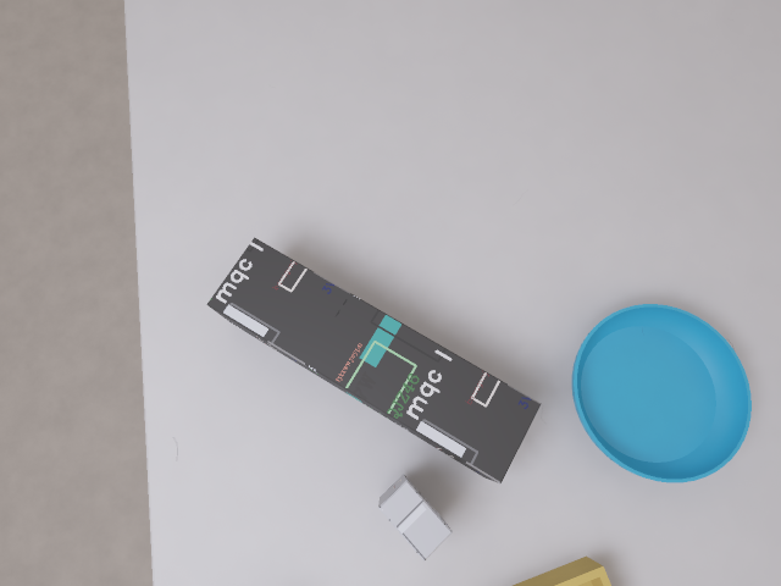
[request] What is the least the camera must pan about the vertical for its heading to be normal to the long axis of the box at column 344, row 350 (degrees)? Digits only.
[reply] 31
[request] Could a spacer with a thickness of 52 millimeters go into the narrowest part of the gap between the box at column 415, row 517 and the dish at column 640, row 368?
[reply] Yep.
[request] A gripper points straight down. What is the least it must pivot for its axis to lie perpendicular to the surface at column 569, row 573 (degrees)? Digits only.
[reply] 89
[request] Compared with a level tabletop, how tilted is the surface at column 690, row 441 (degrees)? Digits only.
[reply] 0
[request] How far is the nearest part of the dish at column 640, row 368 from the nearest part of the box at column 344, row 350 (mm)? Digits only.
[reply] 29
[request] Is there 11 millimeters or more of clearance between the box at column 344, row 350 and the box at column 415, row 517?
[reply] Yep.
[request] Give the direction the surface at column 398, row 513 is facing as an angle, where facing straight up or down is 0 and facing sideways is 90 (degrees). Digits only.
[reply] 0
